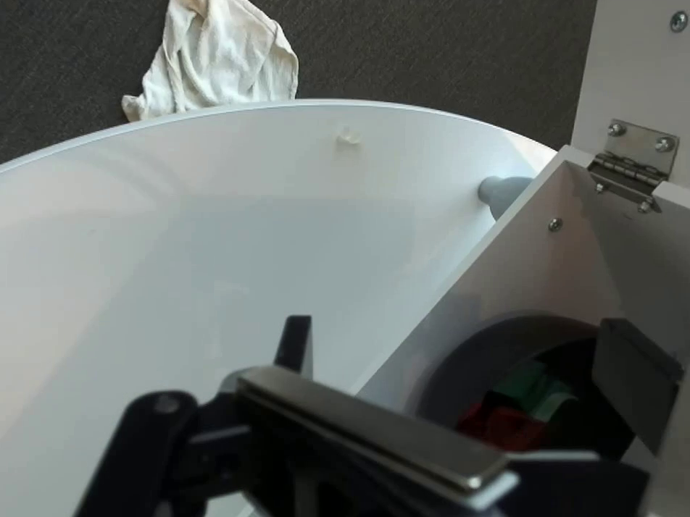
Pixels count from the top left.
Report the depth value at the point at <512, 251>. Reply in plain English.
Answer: Roughly 34.3 cm from the viewpoint.
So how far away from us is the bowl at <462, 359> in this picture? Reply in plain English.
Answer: Around 35.2 cm.
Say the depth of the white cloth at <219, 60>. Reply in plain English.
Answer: Depth: 99.6 cm.
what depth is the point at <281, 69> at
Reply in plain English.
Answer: Estimated at 104.8 cm.
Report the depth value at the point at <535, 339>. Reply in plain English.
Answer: Around 34.6 cm.
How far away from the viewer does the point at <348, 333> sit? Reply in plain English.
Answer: Somewhere near 41.6 cm.
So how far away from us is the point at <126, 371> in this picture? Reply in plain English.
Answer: Somewhere near 36.4 cm.
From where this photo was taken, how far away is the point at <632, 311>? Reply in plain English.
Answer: It's 39.8 cm away.
